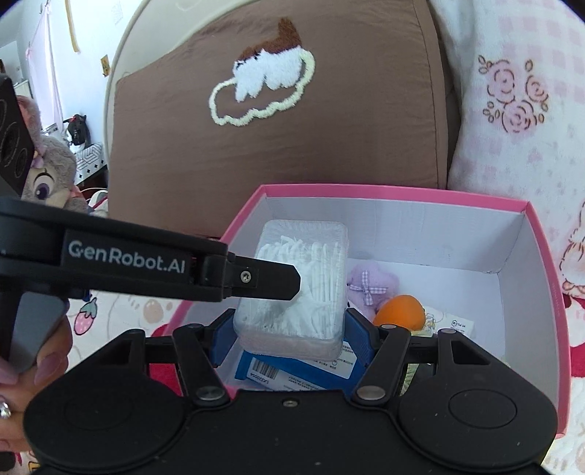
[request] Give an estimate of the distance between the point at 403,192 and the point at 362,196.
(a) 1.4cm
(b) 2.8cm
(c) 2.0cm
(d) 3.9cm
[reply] d
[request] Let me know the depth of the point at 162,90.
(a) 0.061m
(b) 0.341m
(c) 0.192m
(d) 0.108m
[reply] b
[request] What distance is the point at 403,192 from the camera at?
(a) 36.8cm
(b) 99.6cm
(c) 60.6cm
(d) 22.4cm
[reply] d
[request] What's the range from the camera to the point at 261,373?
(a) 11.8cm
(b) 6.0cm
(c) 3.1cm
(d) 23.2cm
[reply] d
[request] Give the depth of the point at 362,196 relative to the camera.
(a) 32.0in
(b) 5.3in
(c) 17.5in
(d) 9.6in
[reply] d
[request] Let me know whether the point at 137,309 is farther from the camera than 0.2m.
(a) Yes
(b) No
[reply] a
